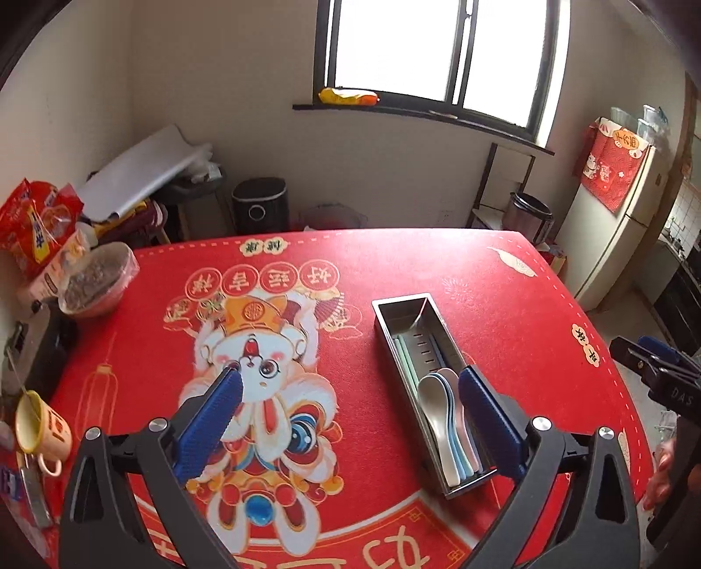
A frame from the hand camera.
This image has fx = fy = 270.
Taking the surface at column 339, row 376 as the closer one, how much farther is the surface at column 267, row 178?
a: 166.4 cm
b: 75.4 cm
c: 50.7 cm
d: 112.0 cm
Answer:
b
Tell me how far into the scene the surface at column 431, row 434 sits, measured from the camera.
a: 120.5 cm
b: 58.4 cm
c: 28.3 cm
d: 248.9 cm
Answer:
c
please estimate depth for the surface at column 550, row 400
a: 63.7 cm
b: 31.9 cm
c: 16.0 cm
Answer:
b
depth from camera for the surface at column 365, row 184
a: 350.6 cm
b: 123.9 cm
c: 208.4 cm
d: 73.7 cm
Answer:
b
Estimate depth: the surface at column 293, row 178.
a: 184.8 cm
b: 115.5 cm
c: 295.6 cm
d: 472.9 cm
Answer:
b
